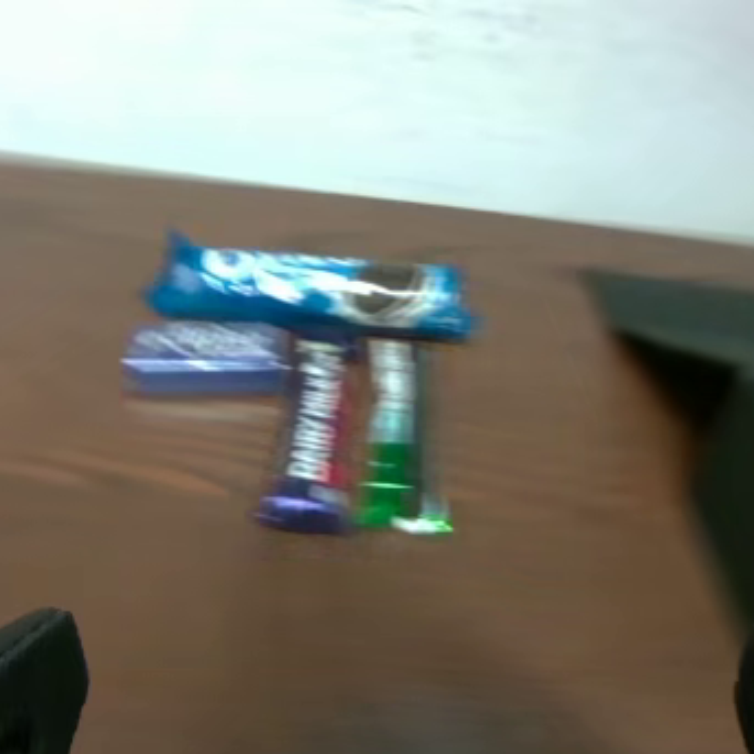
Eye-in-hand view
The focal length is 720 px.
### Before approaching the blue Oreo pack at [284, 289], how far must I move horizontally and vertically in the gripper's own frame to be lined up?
left by 0.069 meters; down by 0.051 meters

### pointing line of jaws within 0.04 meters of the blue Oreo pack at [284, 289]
no

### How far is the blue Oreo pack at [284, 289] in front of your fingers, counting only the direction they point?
about 0.321 meters

